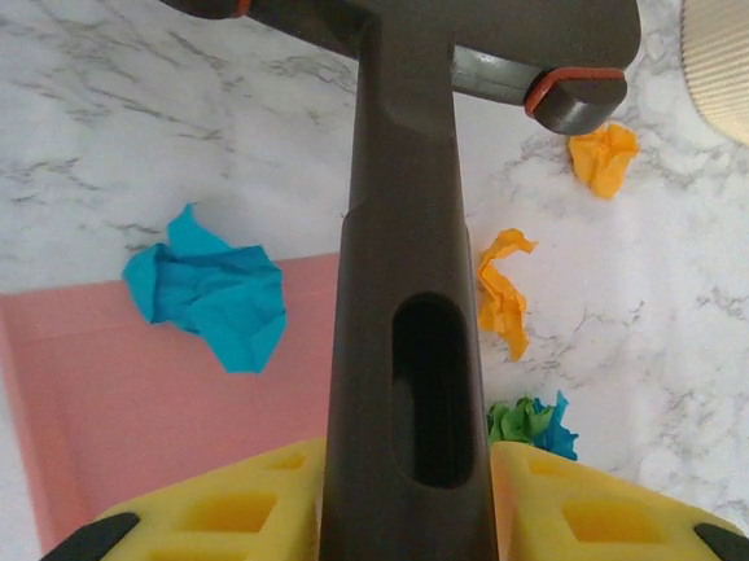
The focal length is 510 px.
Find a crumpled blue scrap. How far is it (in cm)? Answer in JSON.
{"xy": [207, 290], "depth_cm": 18.9}
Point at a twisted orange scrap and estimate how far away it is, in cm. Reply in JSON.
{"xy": [503, 288], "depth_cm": 24.8}
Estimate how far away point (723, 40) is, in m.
0.306
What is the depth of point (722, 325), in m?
0.383
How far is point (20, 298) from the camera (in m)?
0.164
